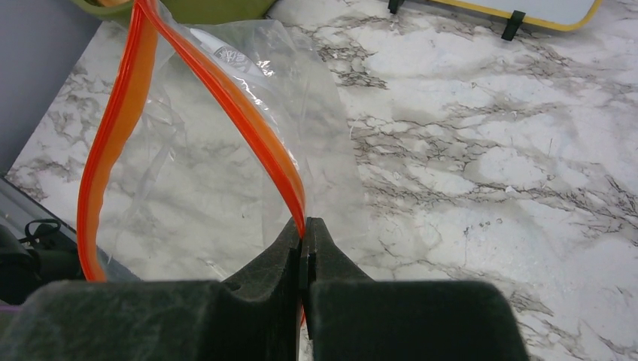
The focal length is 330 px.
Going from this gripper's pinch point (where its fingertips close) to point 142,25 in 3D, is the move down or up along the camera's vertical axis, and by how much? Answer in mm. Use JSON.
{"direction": "up", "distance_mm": 78}

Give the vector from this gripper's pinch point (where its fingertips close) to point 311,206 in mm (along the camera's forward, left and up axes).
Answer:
(256, 5, -11)

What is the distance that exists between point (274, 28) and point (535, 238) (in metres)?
0.416

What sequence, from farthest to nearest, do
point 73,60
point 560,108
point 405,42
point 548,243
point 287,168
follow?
point 73,60 → point 405,42 → point 560,108 → point 548,243 → point 287,168

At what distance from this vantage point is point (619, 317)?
30.5cm

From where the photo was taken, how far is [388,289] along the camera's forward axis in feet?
0.109

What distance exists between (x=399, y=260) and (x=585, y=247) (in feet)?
0.604

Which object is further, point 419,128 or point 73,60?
point 73,60

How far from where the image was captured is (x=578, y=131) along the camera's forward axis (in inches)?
13.82

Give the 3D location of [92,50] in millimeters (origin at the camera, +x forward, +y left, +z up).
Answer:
(583, 414, 239)

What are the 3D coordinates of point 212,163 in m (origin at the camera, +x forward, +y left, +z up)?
(0.460, 0.153, 0.027)

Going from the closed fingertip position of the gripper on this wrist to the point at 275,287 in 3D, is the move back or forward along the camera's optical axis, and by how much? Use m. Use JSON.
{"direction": "back", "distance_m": 0.078}

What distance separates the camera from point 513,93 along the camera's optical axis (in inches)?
14.88

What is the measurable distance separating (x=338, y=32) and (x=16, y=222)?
1.969 ft

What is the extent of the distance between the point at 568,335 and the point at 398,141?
261mm

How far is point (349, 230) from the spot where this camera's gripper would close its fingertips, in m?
0.246

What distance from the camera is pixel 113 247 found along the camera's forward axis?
0.470 meters

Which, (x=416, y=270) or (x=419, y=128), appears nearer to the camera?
(x=416, y=270)

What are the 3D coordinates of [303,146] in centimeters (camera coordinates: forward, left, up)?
(42.4, 2.3, 4.7)

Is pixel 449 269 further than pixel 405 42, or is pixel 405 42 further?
pixel 405 42

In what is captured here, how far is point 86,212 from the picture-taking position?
0.148m

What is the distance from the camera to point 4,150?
583 mm

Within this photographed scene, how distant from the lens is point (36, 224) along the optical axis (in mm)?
516

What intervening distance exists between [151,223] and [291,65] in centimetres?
29.7

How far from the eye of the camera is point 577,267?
0.322 meters

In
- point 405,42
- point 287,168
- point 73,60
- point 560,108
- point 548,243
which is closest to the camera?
point 287,168
